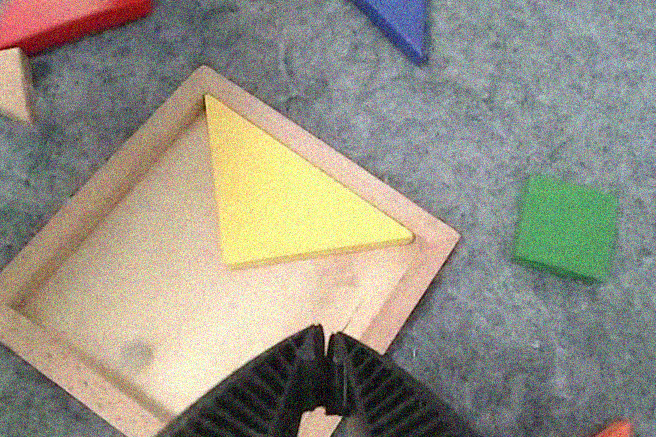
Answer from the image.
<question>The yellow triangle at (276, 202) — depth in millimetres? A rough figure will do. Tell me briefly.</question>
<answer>Around 194 mm.</answer>
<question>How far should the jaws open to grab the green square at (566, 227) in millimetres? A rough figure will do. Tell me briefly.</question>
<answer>Roughly 38 mm.</answer>
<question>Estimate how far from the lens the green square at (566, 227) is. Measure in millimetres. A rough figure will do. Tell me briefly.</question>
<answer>202 mm from the camera.</answer>
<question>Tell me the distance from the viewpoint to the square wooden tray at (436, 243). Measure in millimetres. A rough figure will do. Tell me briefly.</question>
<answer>I'd estimate 195 mm.</answer>
